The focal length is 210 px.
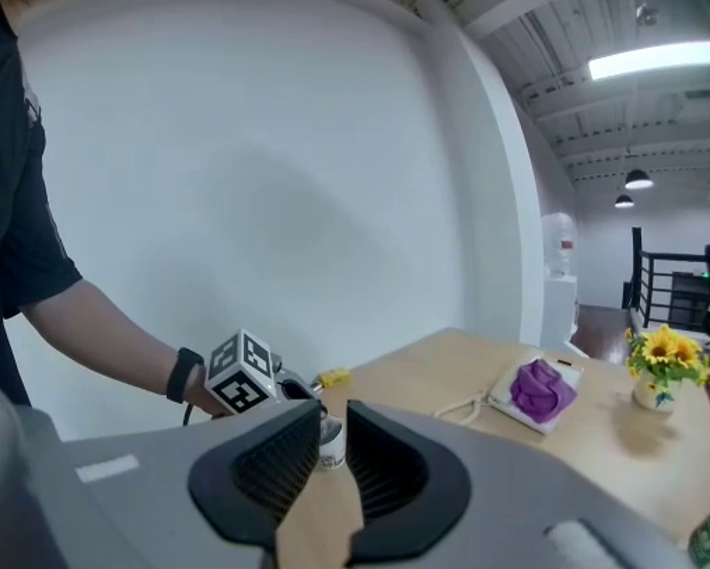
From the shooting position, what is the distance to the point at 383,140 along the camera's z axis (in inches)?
29.58

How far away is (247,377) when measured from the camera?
0.695 ft

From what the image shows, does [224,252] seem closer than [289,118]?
Yes

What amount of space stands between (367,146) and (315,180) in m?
0.265

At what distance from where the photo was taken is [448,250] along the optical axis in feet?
3.111

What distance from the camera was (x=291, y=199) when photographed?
0.588m

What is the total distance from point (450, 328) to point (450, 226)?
474mm

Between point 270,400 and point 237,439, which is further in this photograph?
point 270,400

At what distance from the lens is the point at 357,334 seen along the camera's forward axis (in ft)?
2.335

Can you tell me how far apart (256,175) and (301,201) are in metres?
0.149

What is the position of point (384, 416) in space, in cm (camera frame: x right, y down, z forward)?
(1.4, 5.9, 8.5)

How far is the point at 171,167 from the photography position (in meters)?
0.413

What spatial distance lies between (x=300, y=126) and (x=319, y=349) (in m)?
0.722

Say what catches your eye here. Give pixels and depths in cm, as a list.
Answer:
- small white cup [329,442]: 29.3 cm

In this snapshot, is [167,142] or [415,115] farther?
[415,115]

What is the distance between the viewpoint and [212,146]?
465 mm

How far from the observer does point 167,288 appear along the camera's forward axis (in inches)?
16.67

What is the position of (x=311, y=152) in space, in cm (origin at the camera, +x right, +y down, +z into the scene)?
(-13.1, -42.4, 61.3)
